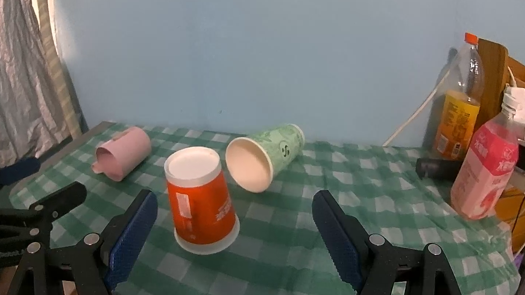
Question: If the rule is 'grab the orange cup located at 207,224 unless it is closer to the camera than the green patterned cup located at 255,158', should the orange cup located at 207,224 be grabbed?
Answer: no

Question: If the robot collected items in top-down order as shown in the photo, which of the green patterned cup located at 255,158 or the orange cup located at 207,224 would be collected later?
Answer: the orange cup

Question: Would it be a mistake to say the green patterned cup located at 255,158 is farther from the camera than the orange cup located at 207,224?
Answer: no

